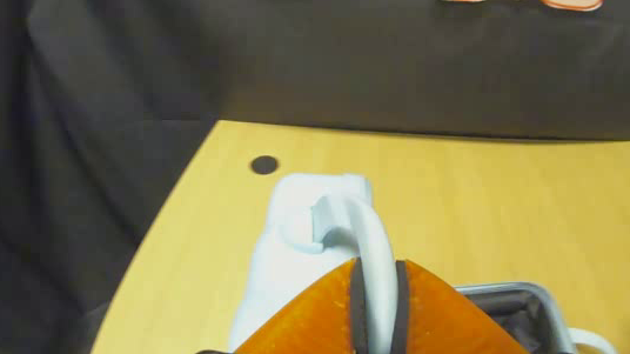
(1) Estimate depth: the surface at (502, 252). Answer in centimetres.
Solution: 49.6 cm
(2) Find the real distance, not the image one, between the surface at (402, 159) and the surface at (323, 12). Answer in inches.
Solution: 12.8 in
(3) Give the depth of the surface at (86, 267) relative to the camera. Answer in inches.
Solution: 31.2 in
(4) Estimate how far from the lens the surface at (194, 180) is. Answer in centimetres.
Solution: 63.0 cm
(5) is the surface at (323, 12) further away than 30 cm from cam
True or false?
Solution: true
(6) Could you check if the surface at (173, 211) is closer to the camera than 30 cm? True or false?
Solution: false
